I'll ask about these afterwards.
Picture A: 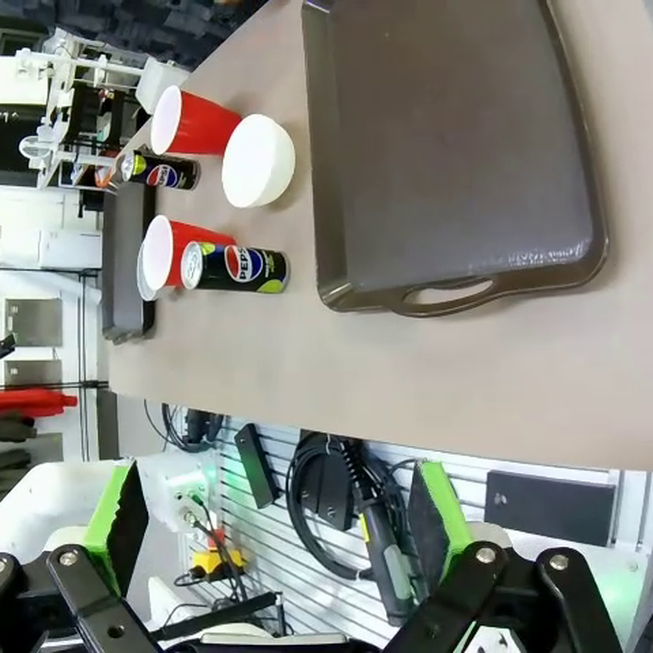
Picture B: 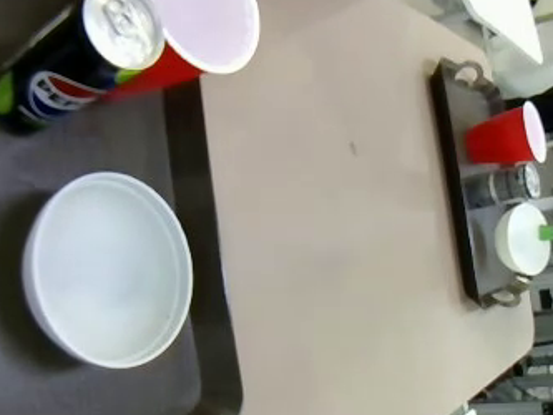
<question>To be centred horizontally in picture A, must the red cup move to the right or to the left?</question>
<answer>right</answer>
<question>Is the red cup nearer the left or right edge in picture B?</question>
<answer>right</answer>
